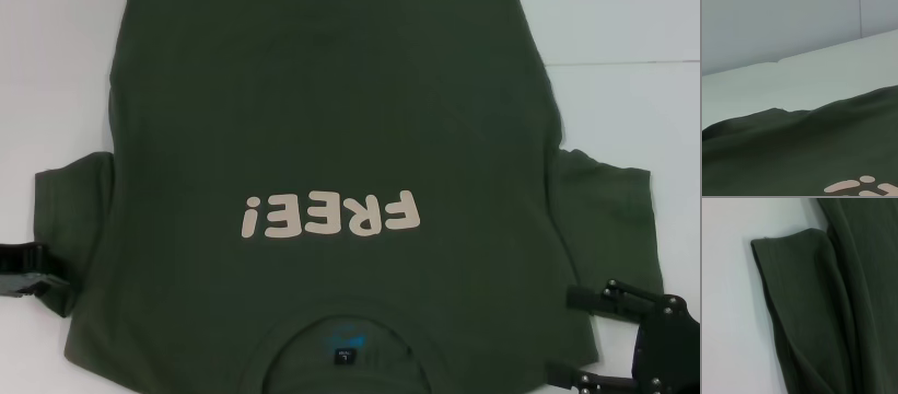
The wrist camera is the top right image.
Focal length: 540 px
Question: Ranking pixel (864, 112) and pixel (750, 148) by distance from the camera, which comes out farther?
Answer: pixel (864, 112)

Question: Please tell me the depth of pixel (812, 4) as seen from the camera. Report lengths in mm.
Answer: 1067

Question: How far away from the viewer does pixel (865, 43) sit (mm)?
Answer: 1066

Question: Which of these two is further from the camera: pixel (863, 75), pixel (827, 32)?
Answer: pixel (827, 32)

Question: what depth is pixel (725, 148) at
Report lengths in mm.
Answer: 565

